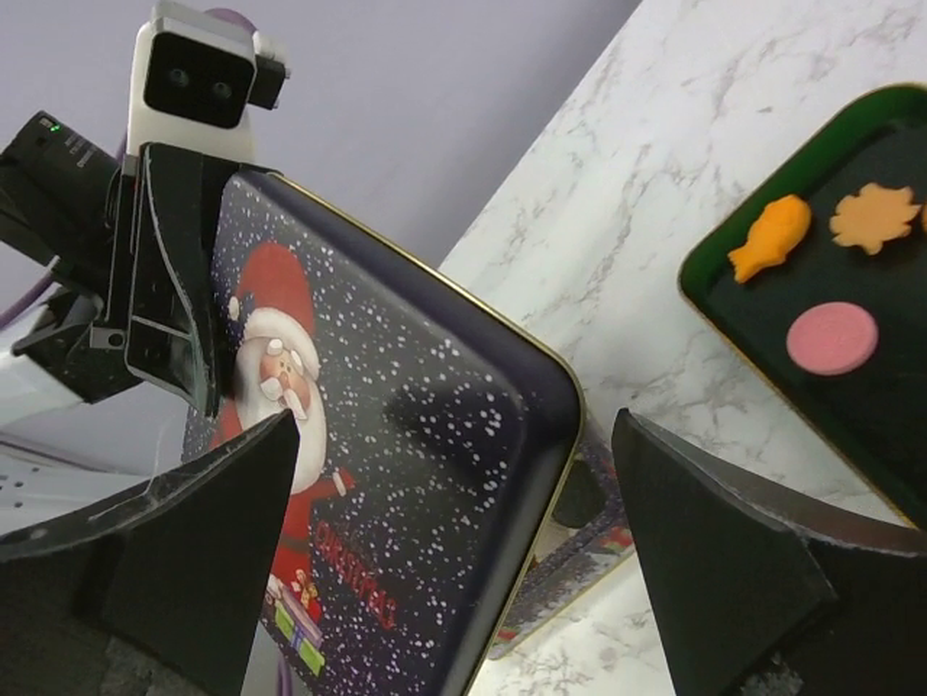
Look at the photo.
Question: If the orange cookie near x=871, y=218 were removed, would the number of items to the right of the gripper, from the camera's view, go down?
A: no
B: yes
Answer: B: yes

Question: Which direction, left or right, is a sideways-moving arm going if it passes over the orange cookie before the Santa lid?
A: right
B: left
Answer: B: left

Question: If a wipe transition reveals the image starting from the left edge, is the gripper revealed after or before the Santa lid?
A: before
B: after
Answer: B: after

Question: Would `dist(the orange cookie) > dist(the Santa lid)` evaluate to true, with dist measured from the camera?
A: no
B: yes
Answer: B: yes

